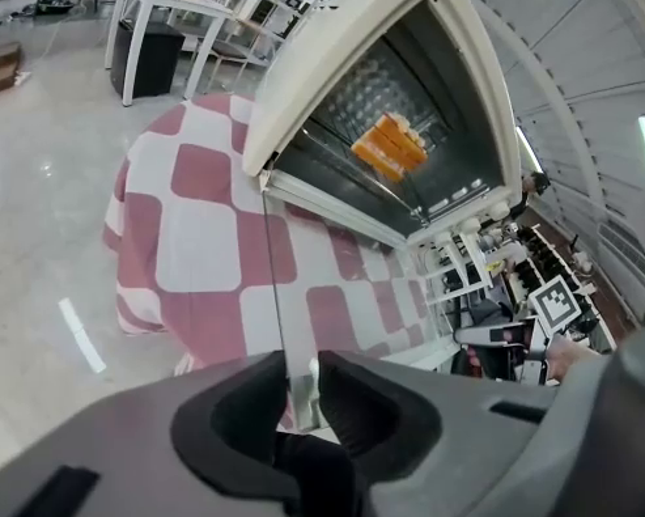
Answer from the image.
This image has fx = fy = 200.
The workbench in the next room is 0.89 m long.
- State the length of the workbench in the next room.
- The workbench in the next room is 0.89 m long.
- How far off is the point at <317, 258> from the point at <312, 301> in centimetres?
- approx 5.6 cm
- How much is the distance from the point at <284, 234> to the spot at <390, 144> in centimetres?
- Looks like 17.6 cm.
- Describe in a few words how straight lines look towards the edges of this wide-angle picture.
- Curved by lens distortion
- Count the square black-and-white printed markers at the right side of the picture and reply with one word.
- One
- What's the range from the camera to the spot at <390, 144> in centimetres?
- The spot at <390, 144> sits about 22.7 cm away.
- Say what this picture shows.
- A gripper with black fingers is in front of an open, white oven-like appliance holding an orange item, on a table with a pink and white checked cloth.
